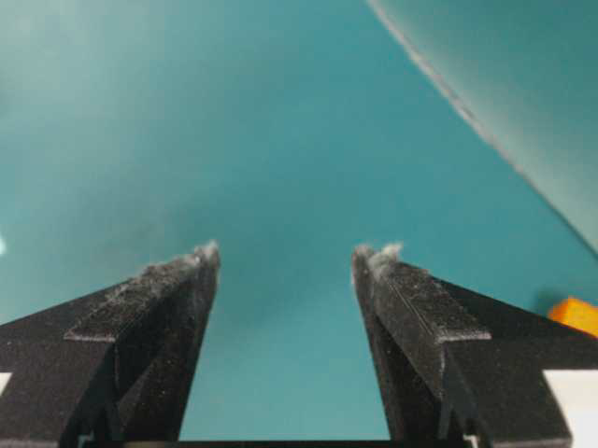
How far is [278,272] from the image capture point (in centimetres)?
36.9

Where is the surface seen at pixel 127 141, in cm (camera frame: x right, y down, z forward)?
(-11.2, -6.1, 40.4)

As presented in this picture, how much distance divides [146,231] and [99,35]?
0.516ft

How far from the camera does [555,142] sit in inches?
15.39

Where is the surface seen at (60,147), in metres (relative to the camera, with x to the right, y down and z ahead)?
(-0.156, -0.056, 0.403)

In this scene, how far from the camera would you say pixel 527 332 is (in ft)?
0.304

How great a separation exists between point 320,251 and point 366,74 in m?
0.135

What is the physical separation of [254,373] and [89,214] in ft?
0.483

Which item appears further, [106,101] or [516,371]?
[106,101]

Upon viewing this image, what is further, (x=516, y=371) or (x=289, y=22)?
(x=289, y=22)

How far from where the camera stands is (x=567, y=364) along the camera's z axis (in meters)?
0.082

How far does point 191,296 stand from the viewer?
0.426 ft

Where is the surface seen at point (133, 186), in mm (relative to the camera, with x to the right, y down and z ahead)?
(-105, -30, 392)

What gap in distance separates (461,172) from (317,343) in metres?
0.143

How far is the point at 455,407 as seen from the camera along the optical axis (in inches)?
3.72

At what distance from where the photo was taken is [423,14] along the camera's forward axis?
16.99 inches

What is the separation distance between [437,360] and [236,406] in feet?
0.847

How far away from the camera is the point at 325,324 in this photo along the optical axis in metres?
0.356

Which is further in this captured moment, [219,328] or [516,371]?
[219,328]

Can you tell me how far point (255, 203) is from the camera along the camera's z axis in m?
0.387

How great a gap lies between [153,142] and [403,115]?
167 millimetres
